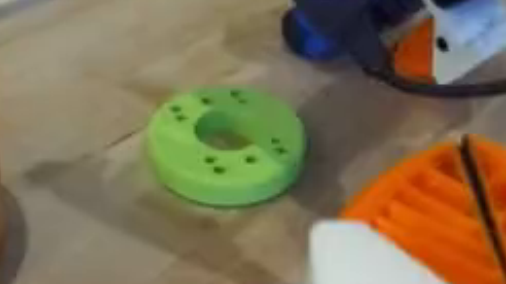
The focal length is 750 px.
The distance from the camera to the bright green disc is 17.1 inches.
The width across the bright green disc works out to 3.4 inches.
